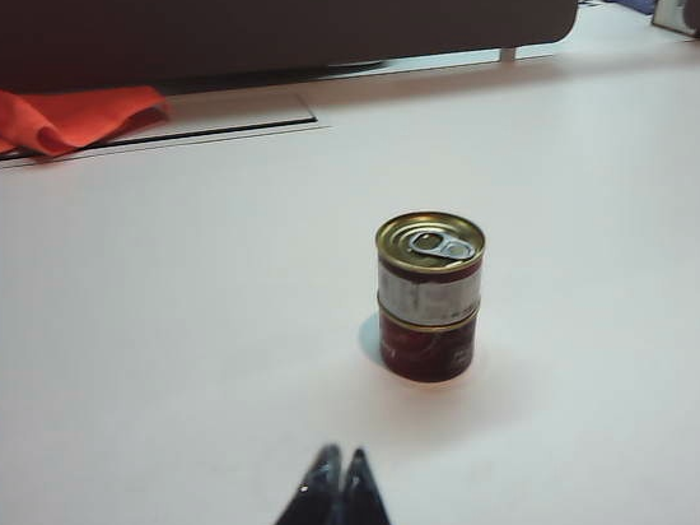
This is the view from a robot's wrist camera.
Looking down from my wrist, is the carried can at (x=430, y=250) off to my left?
no

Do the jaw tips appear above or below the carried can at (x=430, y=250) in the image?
below

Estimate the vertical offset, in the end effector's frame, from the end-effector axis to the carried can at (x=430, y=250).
down by 5.9 centimetres

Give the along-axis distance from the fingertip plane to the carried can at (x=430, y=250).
about 17.3 centimetres

